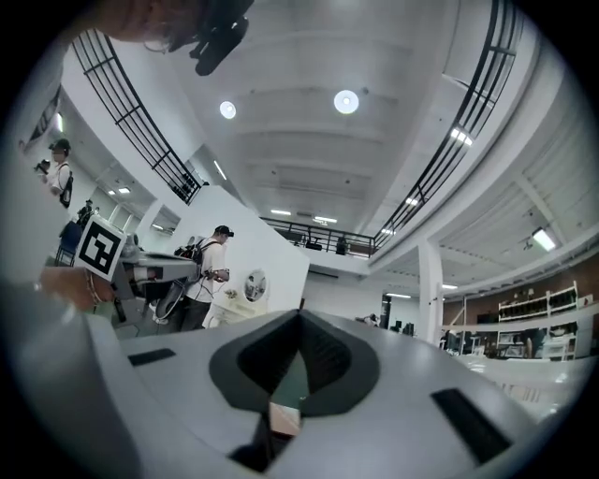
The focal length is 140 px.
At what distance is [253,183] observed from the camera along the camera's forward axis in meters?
6.55

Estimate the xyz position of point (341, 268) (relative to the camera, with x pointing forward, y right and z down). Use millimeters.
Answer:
(4079, 1185, 848)

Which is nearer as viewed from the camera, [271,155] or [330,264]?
[330,264]

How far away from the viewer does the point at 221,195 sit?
3.69m

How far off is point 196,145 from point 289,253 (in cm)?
481.1

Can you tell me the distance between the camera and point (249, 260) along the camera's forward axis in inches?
110.09

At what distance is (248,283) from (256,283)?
0.17m

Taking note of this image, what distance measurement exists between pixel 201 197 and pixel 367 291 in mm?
6721

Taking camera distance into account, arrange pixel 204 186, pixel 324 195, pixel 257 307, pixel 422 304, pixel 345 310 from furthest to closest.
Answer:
pixel 324 195
pixel 345 310
pixel 204 186
pixel 257 307
pixel 422 304

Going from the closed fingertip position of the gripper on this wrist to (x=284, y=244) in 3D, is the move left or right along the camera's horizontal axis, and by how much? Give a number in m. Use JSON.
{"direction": "left", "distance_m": 0.357}

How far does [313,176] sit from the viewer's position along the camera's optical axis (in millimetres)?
5664

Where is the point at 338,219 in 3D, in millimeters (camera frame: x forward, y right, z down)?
(7704, 2067, -1196)

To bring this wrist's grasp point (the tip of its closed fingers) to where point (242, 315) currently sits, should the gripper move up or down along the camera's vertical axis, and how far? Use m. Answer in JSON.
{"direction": "down", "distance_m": 1.118}

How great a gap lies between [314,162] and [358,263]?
403.8 centimetres

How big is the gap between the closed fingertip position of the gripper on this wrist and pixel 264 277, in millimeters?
2718

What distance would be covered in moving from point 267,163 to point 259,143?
0.92 meters

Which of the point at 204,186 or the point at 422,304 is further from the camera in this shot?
the point at 204,186

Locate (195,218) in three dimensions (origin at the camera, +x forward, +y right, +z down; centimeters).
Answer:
(340.2, -300.1, -62.9)

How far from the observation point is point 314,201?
22.861 ft

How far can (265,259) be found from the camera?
279.3 cm

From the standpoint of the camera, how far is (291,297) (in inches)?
97.99

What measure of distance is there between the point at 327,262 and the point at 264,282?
2.16m

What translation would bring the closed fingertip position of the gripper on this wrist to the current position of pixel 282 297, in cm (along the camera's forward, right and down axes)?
(238.3, -35.0, 99.2)

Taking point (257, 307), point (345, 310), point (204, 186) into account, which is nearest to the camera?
point (257, 307)

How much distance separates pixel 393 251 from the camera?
8.880 feet

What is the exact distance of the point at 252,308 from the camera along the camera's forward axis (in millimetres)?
2388

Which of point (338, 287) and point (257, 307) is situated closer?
point (257, 307)
